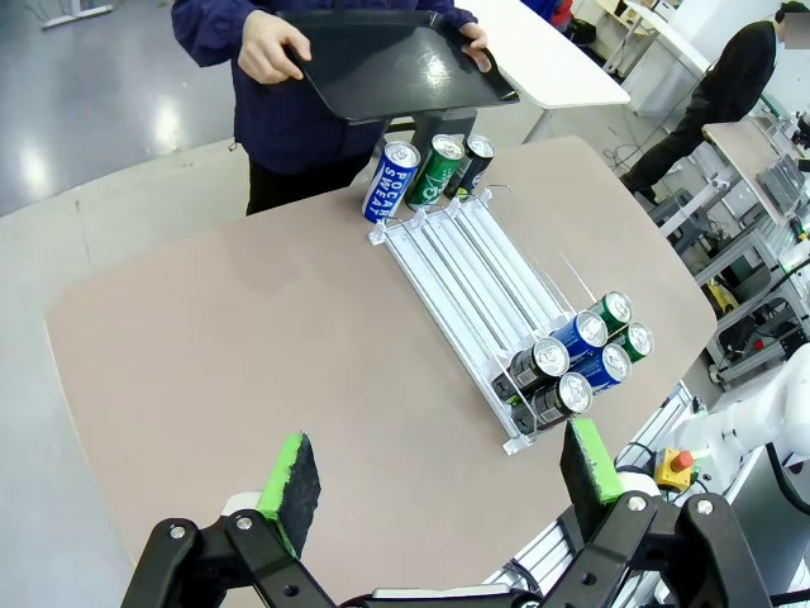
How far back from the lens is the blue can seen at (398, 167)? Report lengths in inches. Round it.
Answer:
24 inches
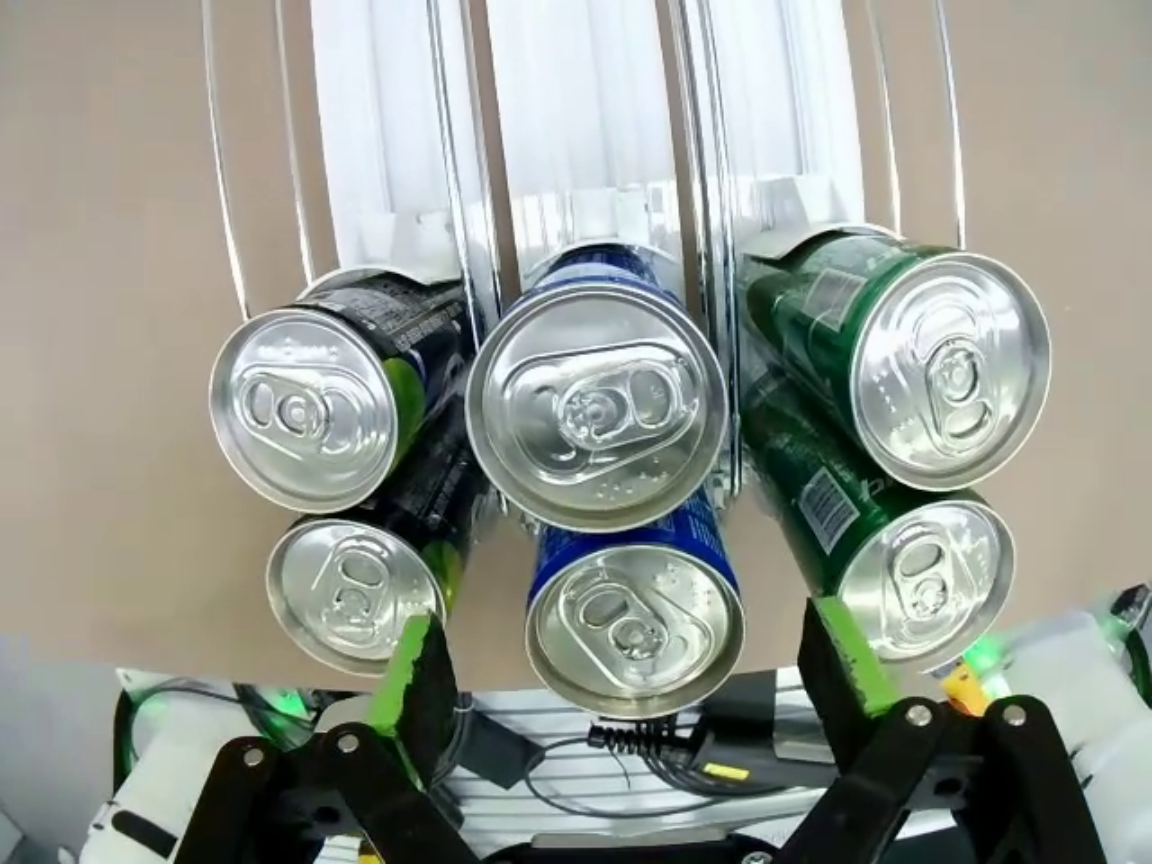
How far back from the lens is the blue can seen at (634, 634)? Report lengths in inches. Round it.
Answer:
6 inches
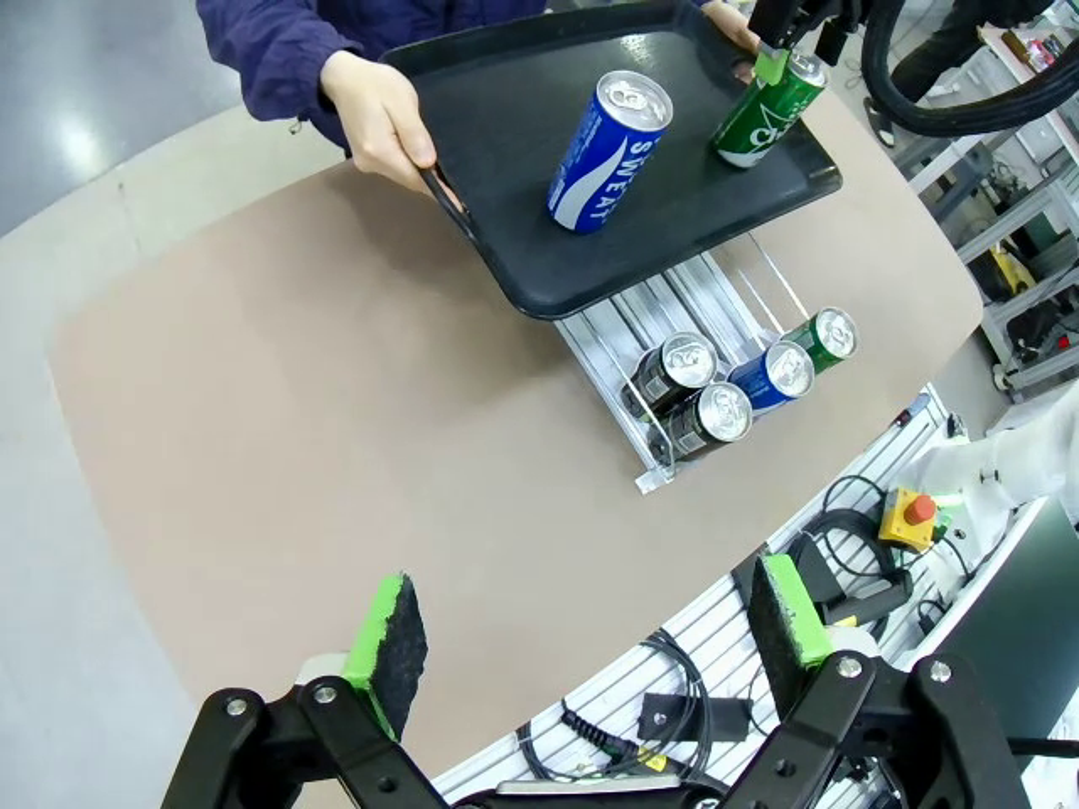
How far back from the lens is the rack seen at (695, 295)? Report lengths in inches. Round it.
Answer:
26 inches
